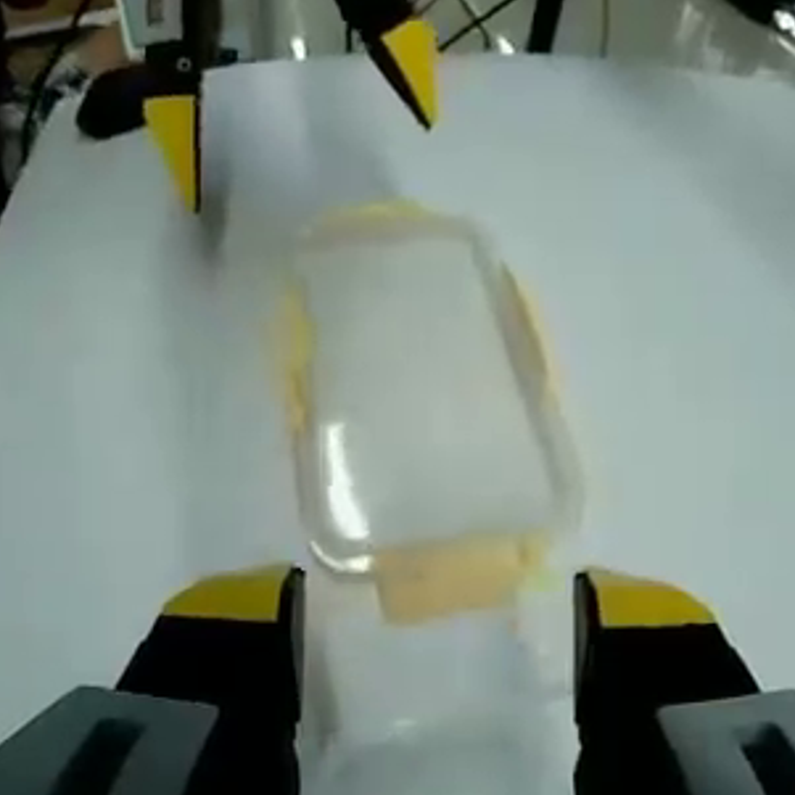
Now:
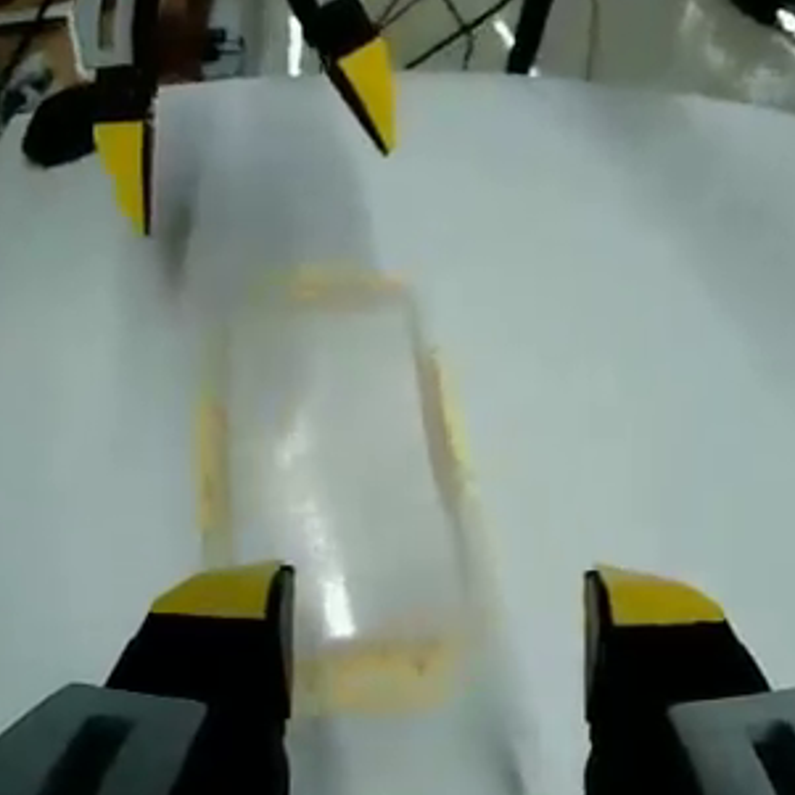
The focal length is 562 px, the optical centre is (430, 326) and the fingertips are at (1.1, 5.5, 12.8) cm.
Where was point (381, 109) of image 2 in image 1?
[423, 83]
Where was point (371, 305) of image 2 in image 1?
[438, 234]
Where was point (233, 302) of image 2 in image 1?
[291, 254]
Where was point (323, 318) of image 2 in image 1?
[391, 249]
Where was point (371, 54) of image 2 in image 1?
[412, 29]
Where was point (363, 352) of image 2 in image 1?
[434, 277]
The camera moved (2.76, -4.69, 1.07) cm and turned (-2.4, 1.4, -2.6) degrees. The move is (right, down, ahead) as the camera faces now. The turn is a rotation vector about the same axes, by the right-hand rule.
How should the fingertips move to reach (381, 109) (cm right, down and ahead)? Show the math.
In image 1: (423, 83)
Lens distortion: too large to triangulate
Estimated depth ~ 21.1 cm
Right of the camera ~ -2.0 cm
Down from the camera ~ -8.6 cm
Offset = (right, down, depth) - fingertips = (-2.0, -8.6, 21.1) - (1.1, 5.5, 12.8) = (-3.1, -14.1, 8.3) cm
Is that point where the fingertips would close? no
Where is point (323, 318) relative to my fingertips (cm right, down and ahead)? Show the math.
In image 1: (391, 249)
Lens distortion: small
With the camera's turn undone = (391, 249) rotated by (2.4, -1.4, 2.6) degrees = (381, 223)
Shift in y = 223 - 318 = -95 px
Pixels from centre = 223 - 326 = -103 px
Depth = (focal length * move down - pixels from centre * move ahead) / shift = (562 * (-4.69) - (-103) * 1.07) / (-95) = (-2635.78 - (-110.21)) / (-95) = -2525.57 / (-95) = 26.6 cm
Right of the camera = (x - centre x) * depth / focal length = (323 - 430) * 26.6 / 562 = -5.1 cm
Down from the camera = (y - centre y) * depth / focal length = (318 - 326) * 26.6 / 562 = -0.4 cm
Offset = (right, down, depth) - fingertips = (-5.1, -0.4, 26.6) - (1.1, 5.5, 12.8) = (-6.2, -5.9, 13.8) cm
Is that point where the fingertips would close? no
